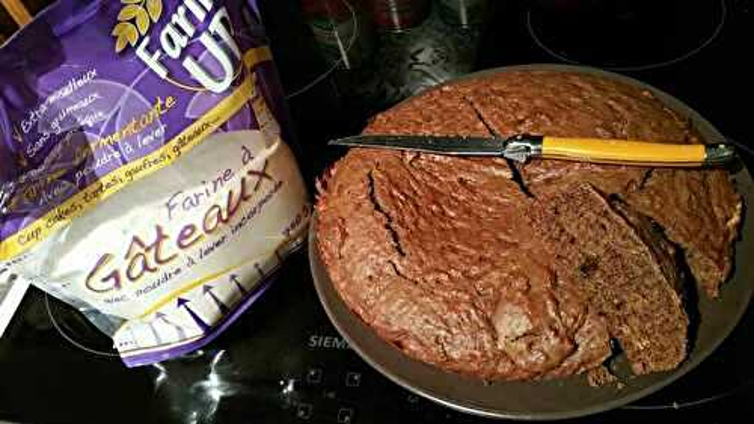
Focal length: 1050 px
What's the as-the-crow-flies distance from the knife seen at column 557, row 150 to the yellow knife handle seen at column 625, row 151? 0.037 m
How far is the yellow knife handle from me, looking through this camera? 0.571 m
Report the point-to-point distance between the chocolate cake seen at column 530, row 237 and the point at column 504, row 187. 0.035 m
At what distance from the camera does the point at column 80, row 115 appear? 0.576 m
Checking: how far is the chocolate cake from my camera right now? 0.572 m
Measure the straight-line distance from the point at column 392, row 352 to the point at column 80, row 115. 0.215 m
